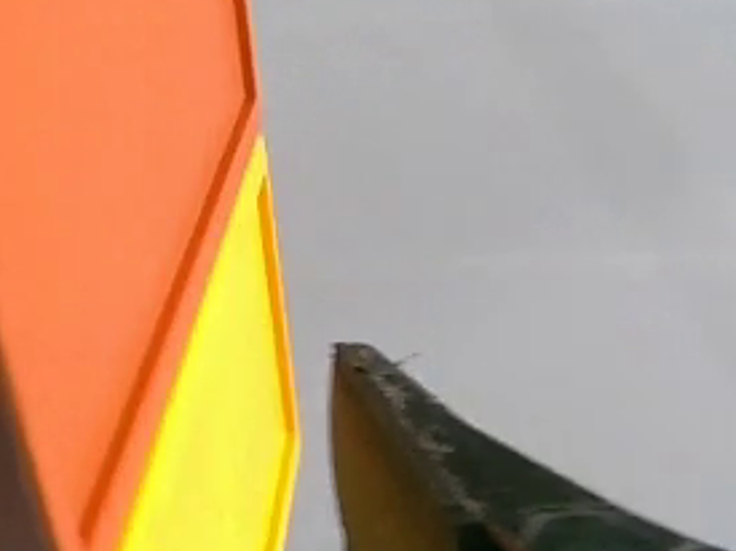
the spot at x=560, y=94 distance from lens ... 31.3 inches
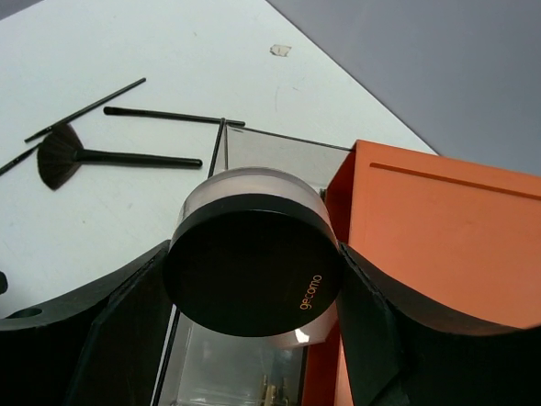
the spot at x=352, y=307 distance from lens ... 4.4 inches
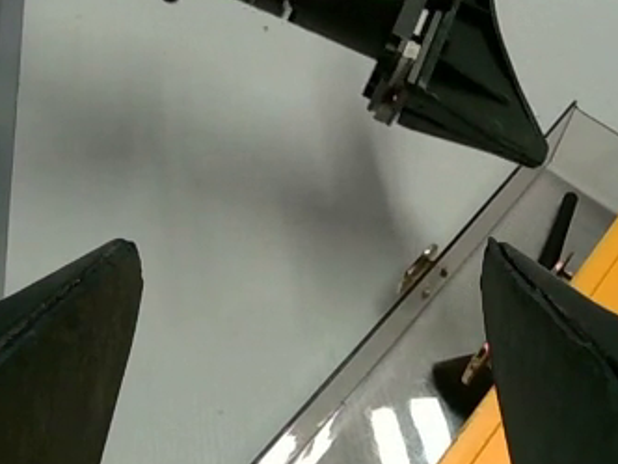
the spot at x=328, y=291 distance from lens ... 19.9 inches
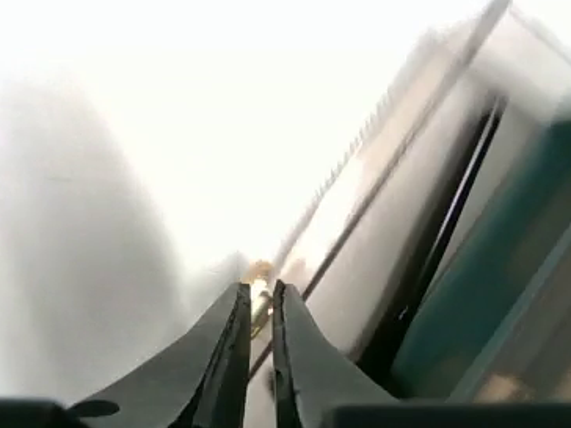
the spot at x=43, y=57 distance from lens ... 11.4 inches
